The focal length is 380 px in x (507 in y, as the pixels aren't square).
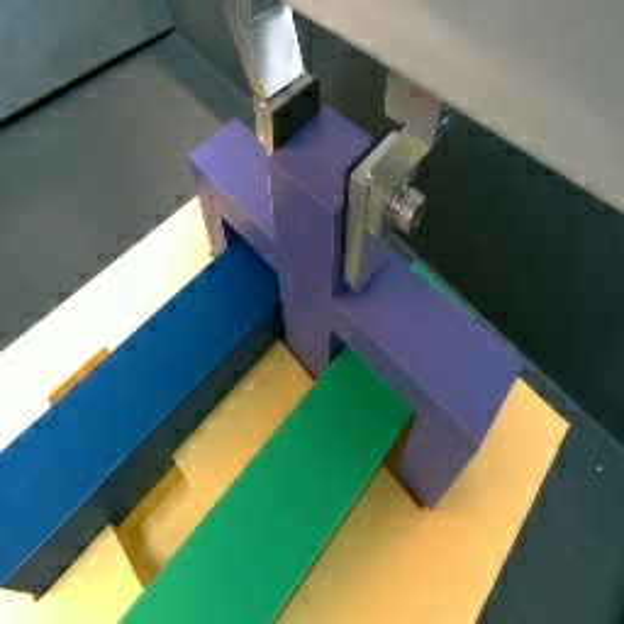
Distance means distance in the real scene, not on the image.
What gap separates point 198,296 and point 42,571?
4.10 inches

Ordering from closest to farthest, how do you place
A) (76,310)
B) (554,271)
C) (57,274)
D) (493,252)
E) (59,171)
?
1. (76,310)
2. (554,271)
3. (493,252)
4. (57,274)
5. (59,171)

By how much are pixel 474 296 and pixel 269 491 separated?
20.3 cm

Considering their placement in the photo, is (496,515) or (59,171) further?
(59,171)

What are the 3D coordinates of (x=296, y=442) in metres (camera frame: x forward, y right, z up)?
(0.158, -0.004, -0.041)

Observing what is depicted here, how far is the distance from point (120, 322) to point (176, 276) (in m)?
0.036

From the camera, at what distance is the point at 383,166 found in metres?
0.114

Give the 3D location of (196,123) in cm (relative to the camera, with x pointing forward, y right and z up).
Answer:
(36.8, -10.6, 13.7)

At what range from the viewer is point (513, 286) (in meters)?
0.260

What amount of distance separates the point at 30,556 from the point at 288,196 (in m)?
0.137

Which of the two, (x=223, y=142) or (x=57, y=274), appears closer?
(x=223, y=142)

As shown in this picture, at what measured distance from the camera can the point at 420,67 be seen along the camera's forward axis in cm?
7.4

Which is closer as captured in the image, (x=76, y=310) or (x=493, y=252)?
(x=76, y=310)

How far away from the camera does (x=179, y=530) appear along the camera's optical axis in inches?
7.47

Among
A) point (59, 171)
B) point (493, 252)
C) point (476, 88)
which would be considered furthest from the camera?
point (59, 171)

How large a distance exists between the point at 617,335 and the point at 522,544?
0.109m

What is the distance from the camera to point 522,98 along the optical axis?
0.204 feet

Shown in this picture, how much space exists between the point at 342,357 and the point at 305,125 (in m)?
0.078

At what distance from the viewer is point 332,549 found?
0.547 ft

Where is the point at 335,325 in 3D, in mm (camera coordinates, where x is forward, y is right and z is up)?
(159, 13, -4)

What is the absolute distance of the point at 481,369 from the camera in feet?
0.441

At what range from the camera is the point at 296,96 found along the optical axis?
0.434 feet

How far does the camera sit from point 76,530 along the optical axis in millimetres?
152
